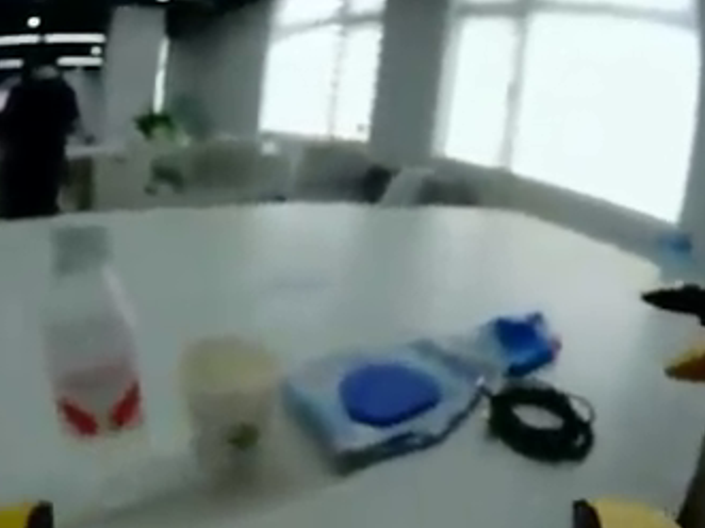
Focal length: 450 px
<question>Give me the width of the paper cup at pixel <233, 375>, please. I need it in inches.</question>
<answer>I'd put it at 2 in.</answer>
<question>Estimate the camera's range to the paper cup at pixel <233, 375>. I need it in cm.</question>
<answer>Depth: 28 cm.</answer>
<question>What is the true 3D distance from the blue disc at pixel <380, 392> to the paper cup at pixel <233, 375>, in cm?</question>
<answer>roughly 17 cm</answer>
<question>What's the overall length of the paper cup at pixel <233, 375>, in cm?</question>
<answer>9 cm or so.</answer>
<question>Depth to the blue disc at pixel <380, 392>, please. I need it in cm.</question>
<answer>Its depth is about 40 cm.</answer>
